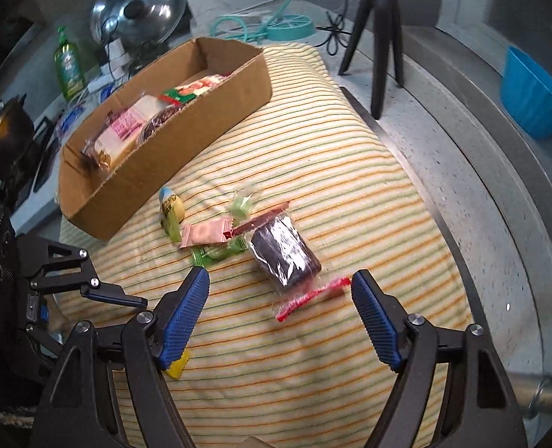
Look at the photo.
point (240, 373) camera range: 14 centimeters
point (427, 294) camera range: 14 centimeters
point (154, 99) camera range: 23 centimeters
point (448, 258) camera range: 15 centimeters
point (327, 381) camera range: 13 centimeters
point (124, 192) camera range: 18 centimeters
